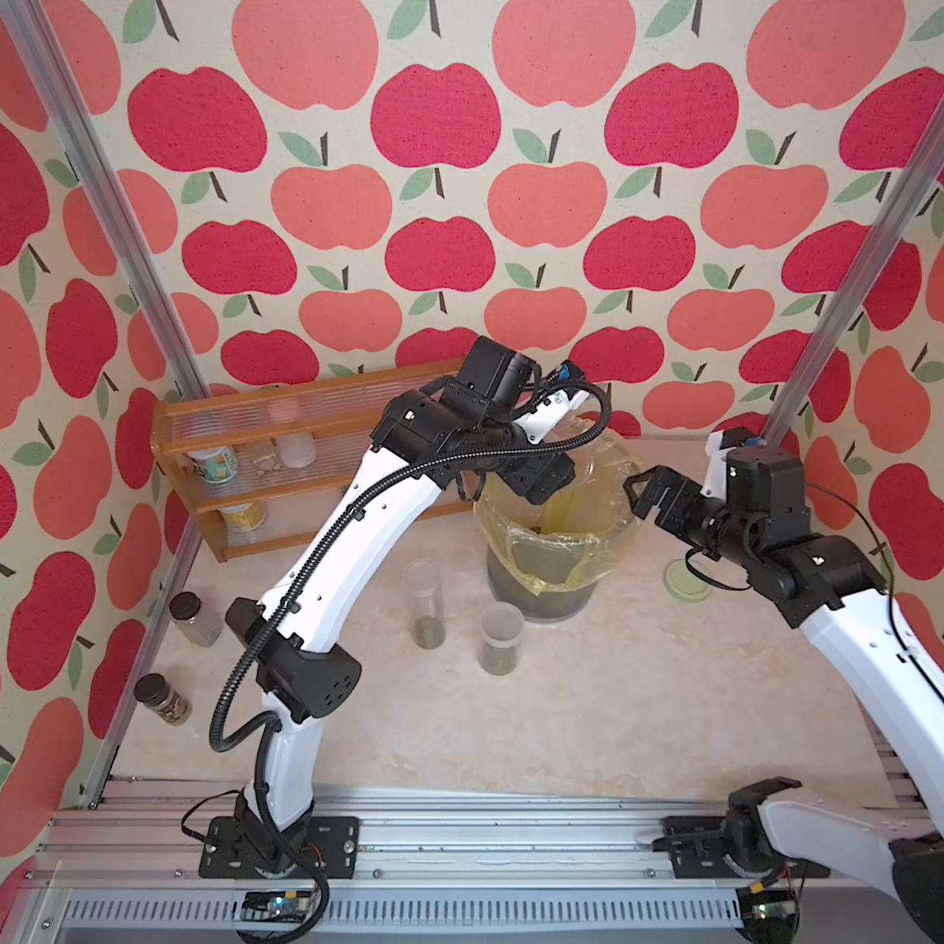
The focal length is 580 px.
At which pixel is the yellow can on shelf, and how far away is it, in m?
(243, 522), 1.044 m
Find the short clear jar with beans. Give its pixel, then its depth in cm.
(501, 639), 82.7 cm
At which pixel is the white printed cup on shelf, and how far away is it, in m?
(215, 466), 0.930 m
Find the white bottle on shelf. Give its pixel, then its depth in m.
(296, 447), 0.967 m
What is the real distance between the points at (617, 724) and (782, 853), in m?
0.265
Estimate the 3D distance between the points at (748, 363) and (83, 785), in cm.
134.0
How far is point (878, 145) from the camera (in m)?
0.836
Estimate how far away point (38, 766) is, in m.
0.714
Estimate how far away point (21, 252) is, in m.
0.710
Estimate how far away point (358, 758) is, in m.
0.832
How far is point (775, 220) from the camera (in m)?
0.924
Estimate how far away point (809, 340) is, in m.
1.074
